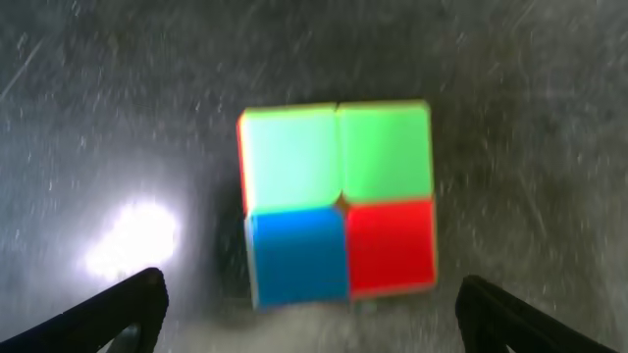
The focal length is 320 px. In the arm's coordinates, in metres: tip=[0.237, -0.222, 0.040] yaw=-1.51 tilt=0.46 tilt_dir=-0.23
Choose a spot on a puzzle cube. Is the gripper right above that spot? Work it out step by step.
Puzzle cube: pixel (338, 200)
Where the gripper would land: (313, 278)
Gap right in the picture: about 0.004 m
Gap up in the picture: about 0.027 m
Picture right, in the arm's axes = (cos(yaw), sin(yaw)) = (cos(-1.51), sin(-1.51)) = (0.061, -0.998)
Picture up, in the arm's axes = (-sin(yaw), cos(yaw)) = (0.998, 0.061)
Move = gap right * picture right + gap up * picture up = 0.004 * (0.061, -0.998) + 0.027 * (0.998, 0.061) = (0.027, -0.002) m
Target = tip + move = (0.237, -0.222) + (0.027, -0.002) = (0.264, -0.224) m
Distance to move = sqrt(0.027^2 + (-0.002)^2) = 0.027 m
Lined up (within 0.02 m)? 0.027 >= 0.02, so no
